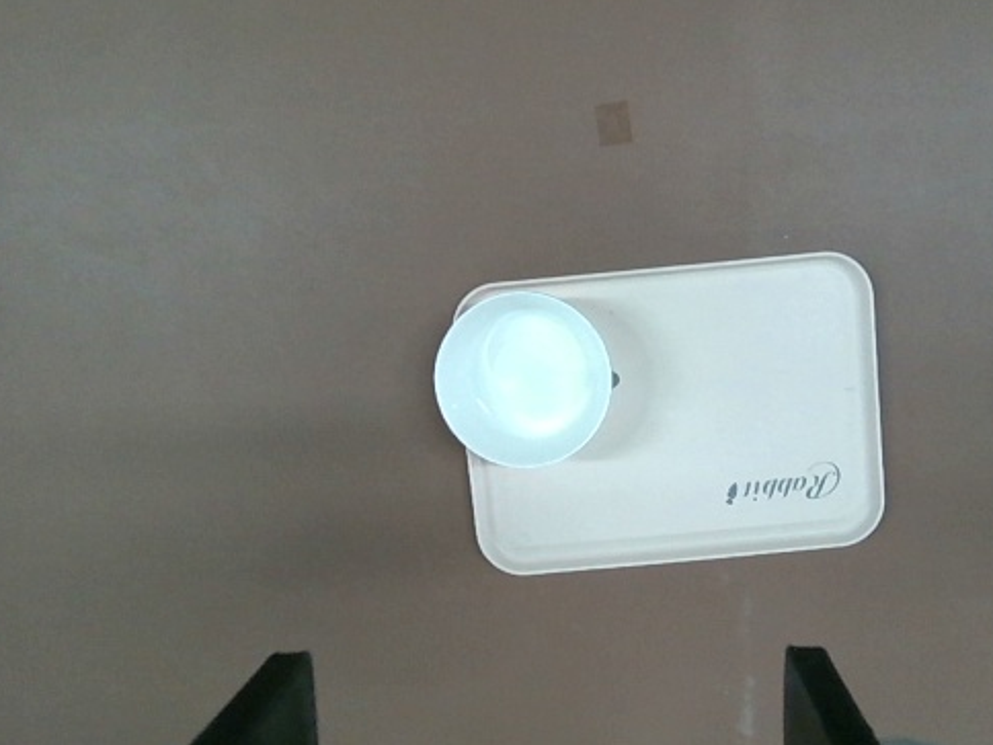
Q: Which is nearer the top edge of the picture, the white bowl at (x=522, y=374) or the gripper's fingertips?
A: The white bowl at (x=522, y=374)
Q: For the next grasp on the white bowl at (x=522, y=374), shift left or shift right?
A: Left
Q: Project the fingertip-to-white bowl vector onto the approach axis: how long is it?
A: 41.1 centimeters
